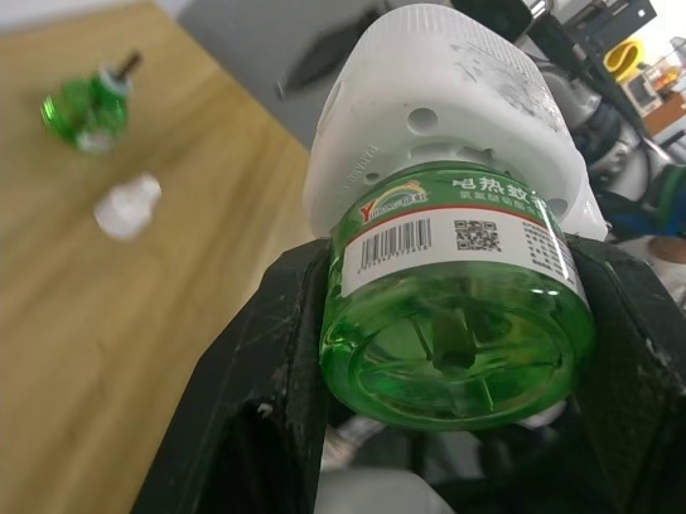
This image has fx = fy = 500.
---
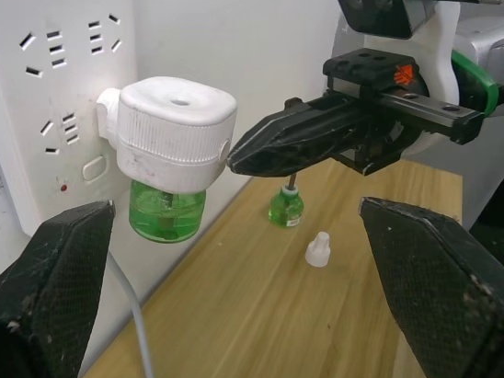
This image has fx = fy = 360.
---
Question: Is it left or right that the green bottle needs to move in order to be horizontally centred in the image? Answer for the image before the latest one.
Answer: left

